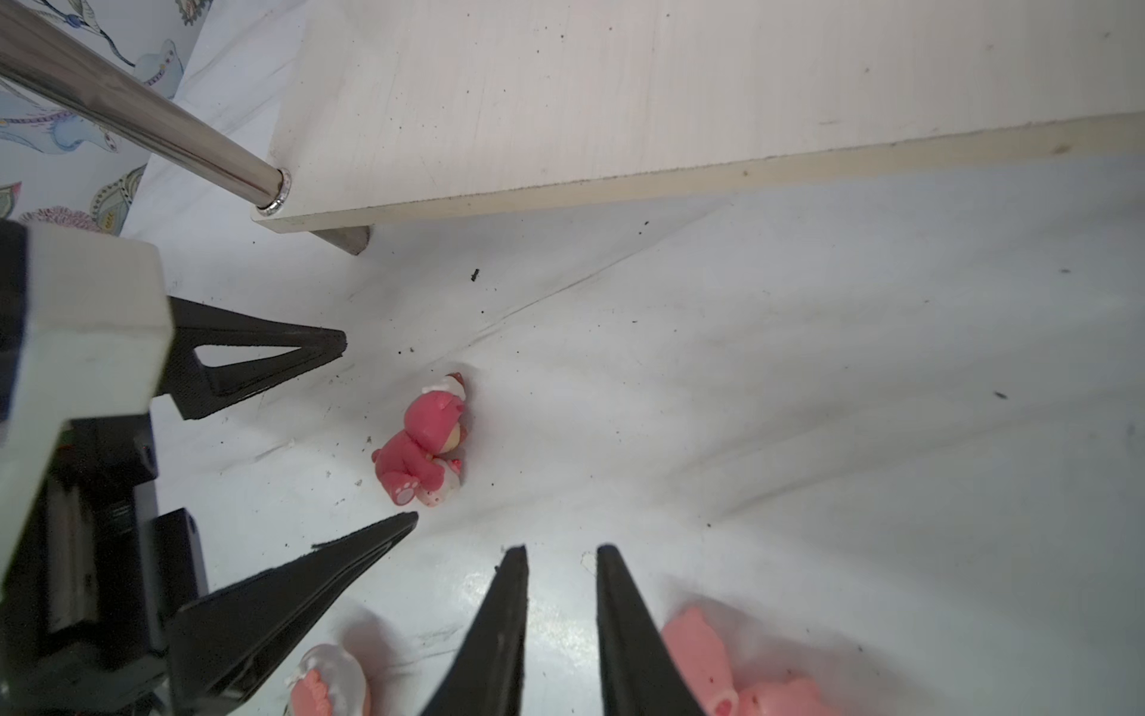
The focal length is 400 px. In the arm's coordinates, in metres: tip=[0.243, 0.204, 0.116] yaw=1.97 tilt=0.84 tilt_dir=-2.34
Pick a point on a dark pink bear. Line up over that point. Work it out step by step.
Dark pink bear: at (418, 443)
Spot straight below the gripper: (643, 514)
Offset right in the picture ~ -0.112 m
Offset up in the picture ~ 0.032 m
Picture right, in the arm's axes = (cos(yaw), sin(yaw)) = (cos(1.97), sin(1.97)) = (-0.389, 0.921)
Picture up, in the arm's axes = (-sin(yaw), cos(yaw)) = (-0.921, -0.389)
Move = offset right * picture right + offset up * picture up = -0.112 * (-0.389, 0.921) + 0.032 * (-0.921, -0.389) = (0.014, -0.116) m
Goal = tip + move = (0.243, 0.204) + (0.014, -0.116) = (0.257, 0.088) m
Distance to move = sqrt(0.014**2 + (-0.116)**2) = 0.117 m
Lined up before the move (within 0.02 m)? 0.117 >= 0.02, so no
